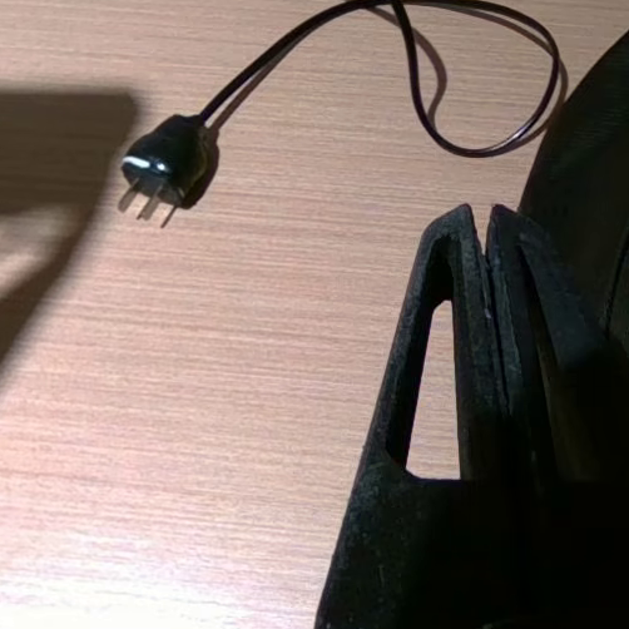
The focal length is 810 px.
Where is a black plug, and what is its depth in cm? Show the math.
Location: (168, 164)
Endpoints: (120, 165), (212, 170)
Size in pixels = sqrt((212 - 120)^2 + (170 - 165)^2) = 92 px
Physical size: about 3.9 cm
Depth = focal length * physical size / size in pixels = 810 * 3.9 / 92 = 34.3 cm
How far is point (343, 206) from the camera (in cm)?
36.6
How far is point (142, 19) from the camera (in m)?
0.420
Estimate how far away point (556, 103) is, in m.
0.391
